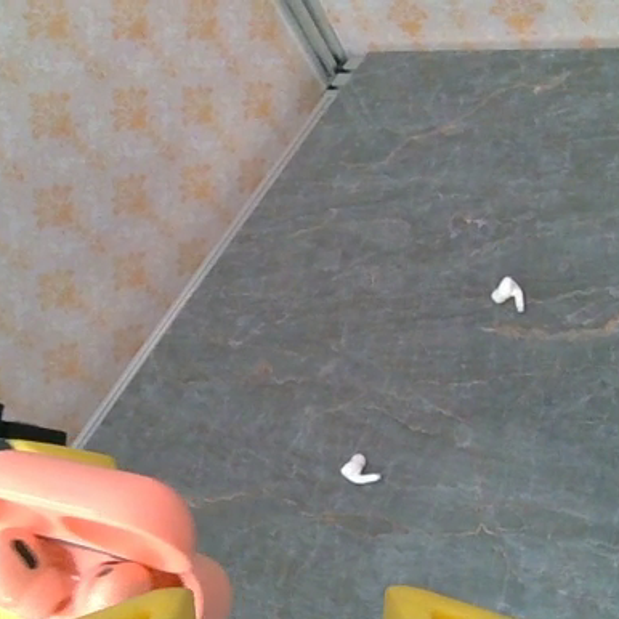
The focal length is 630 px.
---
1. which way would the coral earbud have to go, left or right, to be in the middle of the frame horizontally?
Right
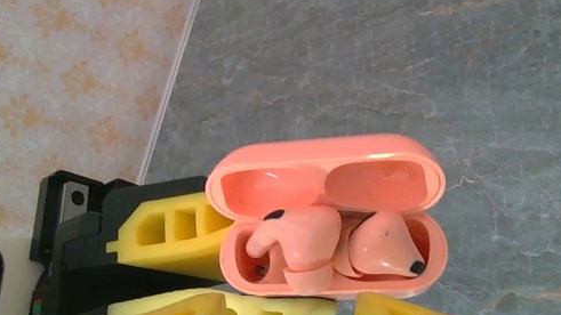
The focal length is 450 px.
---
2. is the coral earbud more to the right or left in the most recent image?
Right
